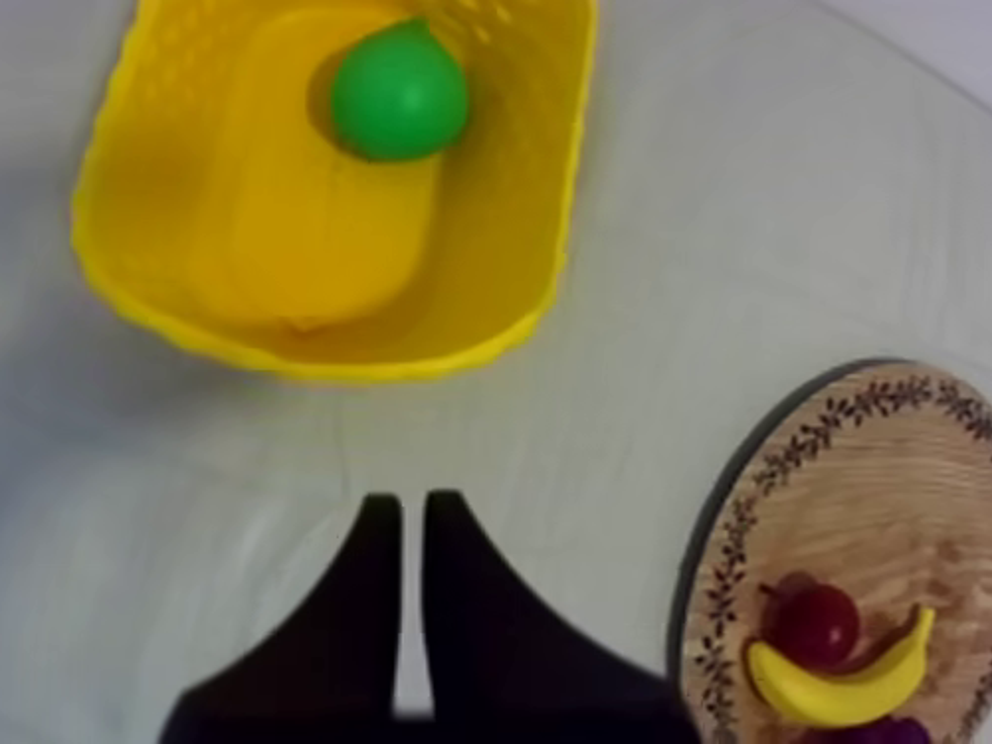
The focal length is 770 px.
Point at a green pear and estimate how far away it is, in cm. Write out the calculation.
Position in the image: (400, 93)
Edge pixels: (331, 127), (461, 67)
Span in pixels = sqrt((461 - 331)^2 + (127 - 67)^2) = 143 px
Physical span: about 7.0 cm
Distance = focal length * physical span / span in pixels = 770 * 7.0 / 143 = 37.7 cm
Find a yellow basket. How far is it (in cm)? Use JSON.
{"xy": [513, 325], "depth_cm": 28.6}
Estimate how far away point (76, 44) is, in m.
0.389
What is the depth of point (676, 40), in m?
0.423
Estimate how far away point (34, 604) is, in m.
0.374
